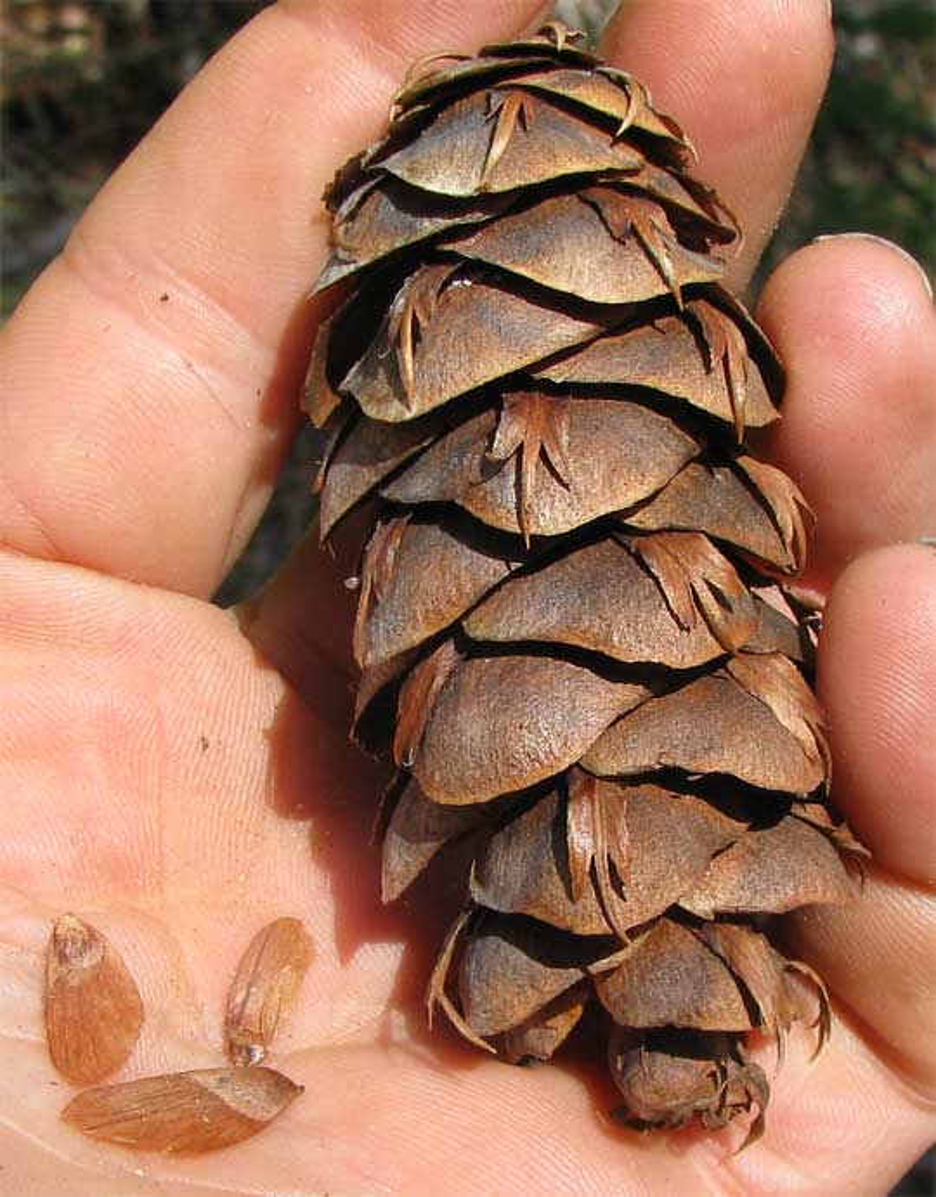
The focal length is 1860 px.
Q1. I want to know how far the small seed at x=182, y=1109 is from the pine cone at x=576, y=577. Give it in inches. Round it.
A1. 2 inches

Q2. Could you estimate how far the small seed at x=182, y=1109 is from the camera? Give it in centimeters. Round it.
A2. 14 centimeters

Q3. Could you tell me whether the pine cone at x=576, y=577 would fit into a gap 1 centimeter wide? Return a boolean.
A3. false

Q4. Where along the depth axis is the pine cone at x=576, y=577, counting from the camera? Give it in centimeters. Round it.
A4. 13 centimeters

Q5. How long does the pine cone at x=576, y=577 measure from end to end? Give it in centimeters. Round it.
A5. 8 centimeters

